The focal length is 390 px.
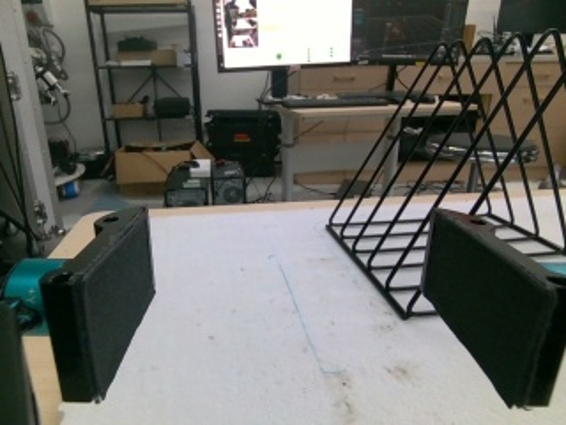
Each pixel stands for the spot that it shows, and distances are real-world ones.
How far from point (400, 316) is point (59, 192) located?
278.2 centimetres

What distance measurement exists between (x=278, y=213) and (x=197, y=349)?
0.24 metres

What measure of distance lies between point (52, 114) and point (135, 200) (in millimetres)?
1184

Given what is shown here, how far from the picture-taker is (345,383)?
213 millimetres

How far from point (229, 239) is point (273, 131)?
2495mm

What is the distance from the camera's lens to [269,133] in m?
2.80

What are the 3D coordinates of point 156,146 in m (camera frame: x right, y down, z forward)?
(-0.921, -0.483, 2.721)

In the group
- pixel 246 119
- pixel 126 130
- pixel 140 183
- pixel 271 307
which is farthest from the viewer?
pixel 126 130

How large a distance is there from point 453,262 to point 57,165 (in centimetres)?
295.8

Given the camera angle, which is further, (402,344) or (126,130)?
(126,130)

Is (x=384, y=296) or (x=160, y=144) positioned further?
(x=160, y=144)

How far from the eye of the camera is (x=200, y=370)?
21.7 centimetres

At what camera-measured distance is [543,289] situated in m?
0.07

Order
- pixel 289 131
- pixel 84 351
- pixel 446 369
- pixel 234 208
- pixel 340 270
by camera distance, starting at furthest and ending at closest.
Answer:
1. pixel 289 131
2. pixel 234 208
3. pixel 340 270
4. pixel 446 369
5. pixel 84 351

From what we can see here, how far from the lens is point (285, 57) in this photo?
1.70 metres

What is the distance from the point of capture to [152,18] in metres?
2.88

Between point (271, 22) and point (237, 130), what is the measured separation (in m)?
1.24

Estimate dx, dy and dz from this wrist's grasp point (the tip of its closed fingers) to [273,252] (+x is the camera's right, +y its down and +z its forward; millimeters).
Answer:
(-10, 30, 246)

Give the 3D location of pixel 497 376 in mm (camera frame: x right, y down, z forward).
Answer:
(43, 33, 81)

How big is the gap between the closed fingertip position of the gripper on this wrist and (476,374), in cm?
17.3

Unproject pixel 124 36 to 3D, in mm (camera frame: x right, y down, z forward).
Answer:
(-1235, -1374, 2884)

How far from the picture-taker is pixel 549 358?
72 mm

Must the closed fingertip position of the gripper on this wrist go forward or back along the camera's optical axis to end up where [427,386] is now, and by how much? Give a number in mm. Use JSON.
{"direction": "forward", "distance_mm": 99}

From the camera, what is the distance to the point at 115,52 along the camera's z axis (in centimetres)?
290.0

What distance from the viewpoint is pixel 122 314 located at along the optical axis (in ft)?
0.26

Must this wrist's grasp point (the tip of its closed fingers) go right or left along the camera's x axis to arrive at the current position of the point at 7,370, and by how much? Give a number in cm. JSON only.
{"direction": "left", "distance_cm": 3.5}

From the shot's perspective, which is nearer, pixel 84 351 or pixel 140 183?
pixel 84 351
